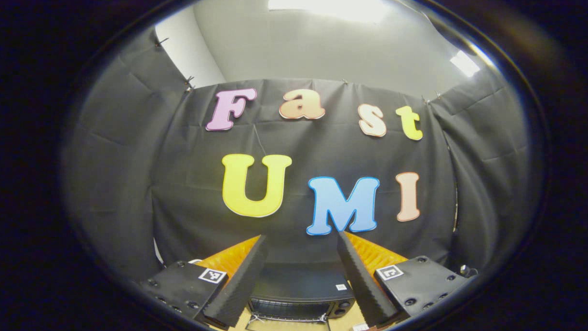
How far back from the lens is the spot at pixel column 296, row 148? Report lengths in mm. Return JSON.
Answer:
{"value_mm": 750}
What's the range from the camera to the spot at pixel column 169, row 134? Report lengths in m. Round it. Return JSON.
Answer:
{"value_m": 0.77}
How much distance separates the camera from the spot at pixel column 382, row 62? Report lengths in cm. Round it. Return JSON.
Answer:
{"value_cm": 138}
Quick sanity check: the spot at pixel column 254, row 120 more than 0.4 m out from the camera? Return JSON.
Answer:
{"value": true}
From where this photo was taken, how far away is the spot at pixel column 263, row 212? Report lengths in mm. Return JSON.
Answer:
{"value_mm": 661}
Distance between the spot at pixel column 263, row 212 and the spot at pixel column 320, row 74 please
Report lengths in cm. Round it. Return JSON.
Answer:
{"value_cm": 219}
